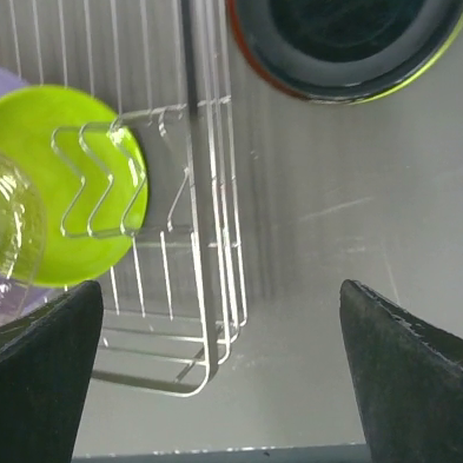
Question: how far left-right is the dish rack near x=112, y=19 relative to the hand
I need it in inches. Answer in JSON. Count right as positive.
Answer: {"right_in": -4.0}

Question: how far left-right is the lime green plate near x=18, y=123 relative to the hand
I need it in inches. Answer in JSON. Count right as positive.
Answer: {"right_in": -5.8}

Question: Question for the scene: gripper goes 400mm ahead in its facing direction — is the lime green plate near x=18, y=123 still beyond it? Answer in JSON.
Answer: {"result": false}

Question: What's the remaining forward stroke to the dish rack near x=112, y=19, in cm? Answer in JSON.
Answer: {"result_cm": 32.3}

